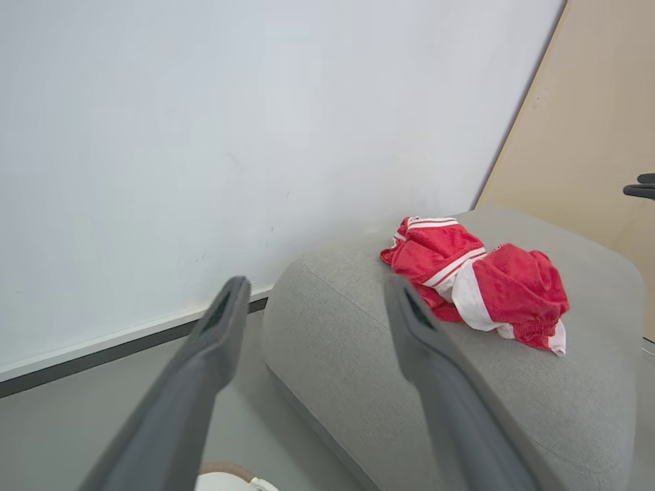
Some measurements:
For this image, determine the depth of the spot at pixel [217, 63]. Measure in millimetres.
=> The spot at pixel [217, 63] sits about 563 millimetres away.
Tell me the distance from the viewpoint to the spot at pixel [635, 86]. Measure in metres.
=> 1.164 metres.
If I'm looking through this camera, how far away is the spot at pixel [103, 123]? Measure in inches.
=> 19.0 inches, roughly.
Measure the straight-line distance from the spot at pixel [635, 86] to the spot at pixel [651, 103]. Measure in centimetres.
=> roughly 7.8 centimetres
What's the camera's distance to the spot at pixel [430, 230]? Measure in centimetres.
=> Approximately 54.5 centimetres.
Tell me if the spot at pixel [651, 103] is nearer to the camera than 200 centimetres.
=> Yes.
